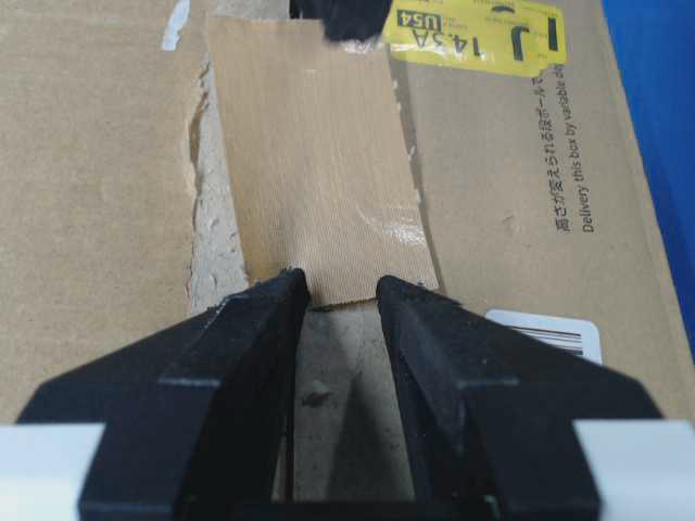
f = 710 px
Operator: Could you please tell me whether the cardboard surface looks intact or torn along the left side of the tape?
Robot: It looks torn, with a ragged strip where the top layer of the cardboard has peeled away.
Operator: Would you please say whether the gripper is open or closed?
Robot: The gripper is partly open, with a gap between its two black fingers.
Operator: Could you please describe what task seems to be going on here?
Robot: The gripper seems to be working at a piece of brown tape on a cardboard box, perhaps to peel it off or stick it down.
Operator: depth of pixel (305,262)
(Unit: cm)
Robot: 17.6 centimetres
